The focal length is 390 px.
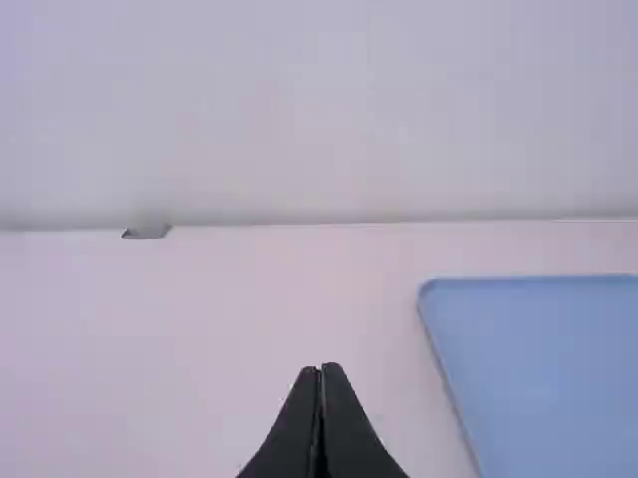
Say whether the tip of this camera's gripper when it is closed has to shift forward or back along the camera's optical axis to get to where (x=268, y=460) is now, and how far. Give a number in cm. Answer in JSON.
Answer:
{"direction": "back", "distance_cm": 3.9}

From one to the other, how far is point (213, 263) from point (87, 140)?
26.0cm

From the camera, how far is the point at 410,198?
0.585 meters

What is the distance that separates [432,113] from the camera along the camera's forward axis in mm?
523

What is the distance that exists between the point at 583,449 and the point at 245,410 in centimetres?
25.1

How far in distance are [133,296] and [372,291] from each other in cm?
27.1

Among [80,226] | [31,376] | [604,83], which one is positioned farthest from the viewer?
[80,226]

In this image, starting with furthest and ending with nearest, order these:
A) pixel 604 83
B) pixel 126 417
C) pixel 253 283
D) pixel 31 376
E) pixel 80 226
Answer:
1. pixel 80 226
2. pixel 604 83
3. pixel 253 283
4. pixel 31 376
5. pixel 126 417

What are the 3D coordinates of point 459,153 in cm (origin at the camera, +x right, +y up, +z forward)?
(19.6, 12.7, 55.0)

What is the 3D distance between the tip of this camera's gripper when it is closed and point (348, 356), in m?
0.279

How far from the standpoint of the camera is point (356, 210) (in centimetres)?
59.4

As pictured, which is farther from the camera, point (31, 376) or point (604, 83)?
point (604, 83)

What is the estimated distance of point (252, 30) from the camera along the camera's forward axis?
18.72 inches

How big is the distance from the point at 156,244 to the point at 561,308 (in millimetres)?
502

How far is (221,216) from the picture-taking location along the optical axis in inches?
23.54

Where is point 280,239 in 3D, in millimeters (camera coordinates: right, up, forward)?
(-55, 6, 547)

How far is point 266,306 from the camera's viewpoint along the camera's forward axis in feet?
1.392

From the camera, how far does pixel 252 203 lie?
0.588 m

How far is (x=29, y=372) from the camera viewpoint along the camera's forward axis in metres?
0.345

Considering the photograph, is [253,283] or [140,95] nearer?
[253,283]

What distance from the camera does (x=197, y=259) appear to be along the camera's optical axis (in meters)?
0.505

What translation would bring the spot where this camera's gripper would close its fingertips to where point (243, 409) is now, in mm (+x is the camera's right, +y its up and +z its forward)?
(-63, -100, 220)

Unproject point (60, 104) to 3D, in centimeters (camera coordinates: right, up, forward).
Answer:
(-34.8, 18.7, 51.8)

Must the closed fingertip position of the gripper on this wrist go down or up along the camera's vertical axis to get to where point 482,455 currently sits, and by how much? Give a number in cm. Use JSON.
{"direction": "down", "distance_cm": 11.5}

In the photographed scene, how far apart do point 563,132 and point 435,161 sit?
0.178 meters

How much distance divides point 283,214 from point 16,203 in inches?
15.98
